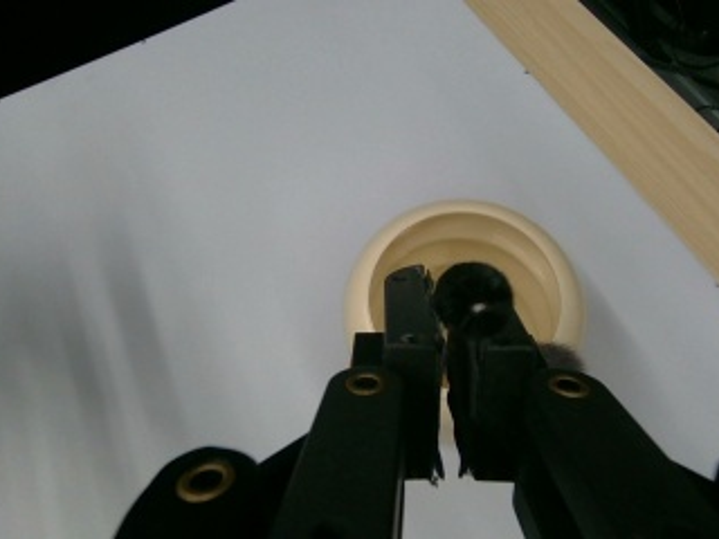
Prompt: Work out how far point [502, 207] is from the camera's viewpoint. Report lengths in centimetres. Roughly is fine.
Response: 21

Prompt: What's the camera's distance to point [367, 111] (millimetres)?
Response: 368

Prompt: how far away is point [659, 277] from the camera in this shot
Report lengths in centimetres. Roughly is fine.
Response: 29

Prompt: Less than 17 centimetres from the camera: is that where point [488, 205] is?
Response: no

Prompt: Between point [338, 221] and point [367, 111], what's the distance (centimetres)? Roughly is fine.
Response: 9

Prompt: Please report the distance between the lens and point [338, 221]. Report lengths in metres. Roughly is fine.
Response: 0.33

